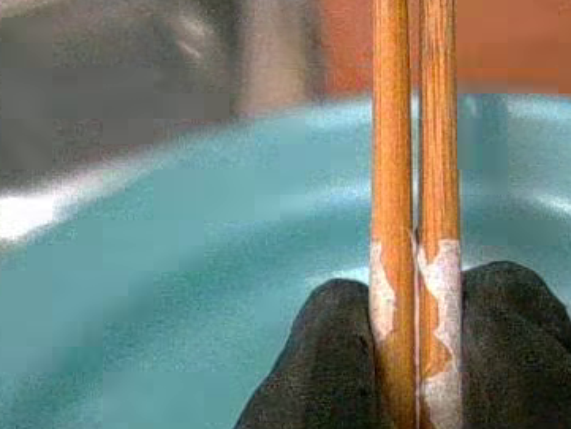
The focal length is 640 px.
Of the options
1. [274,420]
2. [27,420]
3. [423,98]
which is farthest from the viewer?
[27,420]

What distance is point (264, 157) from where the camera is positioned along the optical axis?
0.152 meters

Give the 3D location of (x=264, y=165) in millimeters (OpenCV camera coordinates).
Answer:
(-5, -12, 152)

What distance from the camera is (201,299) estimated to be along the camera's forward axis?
149 mm

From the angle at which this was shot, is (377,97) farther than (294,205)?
No

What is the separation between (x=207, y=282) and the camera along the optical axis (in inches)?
5.91

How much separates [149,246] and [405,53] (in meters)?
0.080

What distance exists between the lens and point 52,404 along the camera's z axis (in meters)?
0.140

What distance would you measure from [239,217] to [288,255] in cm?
1.5

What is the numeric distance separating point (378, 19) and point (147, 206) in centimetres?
7.5

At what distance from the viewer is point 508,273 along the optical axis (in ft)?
0.282

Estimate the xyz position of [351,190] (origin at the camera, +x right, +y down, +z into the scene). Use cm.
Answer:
(1.6, -0.6, 14.9)

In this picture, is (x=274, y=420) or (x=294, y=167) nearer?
(x=274, y=420)

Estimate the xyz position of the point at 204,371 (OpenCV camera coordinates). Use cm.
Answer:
(-1.7, 3.4, 14.0)

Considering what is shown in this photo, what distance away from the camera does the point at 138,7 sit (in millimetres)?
409

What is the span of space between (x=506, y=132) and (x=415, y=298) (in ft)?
0.251

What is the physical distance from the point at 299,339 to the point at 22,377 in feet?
0.298

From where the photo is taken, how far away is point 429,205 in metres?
0.088

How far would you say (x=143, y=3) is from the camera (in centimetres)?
40.6

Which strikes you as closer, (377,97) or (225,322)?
(377,97)

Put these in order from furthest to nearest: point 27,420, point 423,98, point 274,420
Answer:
point 27,420 → point 423,98 → point 274,420

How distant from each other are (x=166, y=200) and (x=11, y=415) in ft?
0.187

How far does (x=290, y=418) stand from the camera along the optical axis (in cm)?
6.4
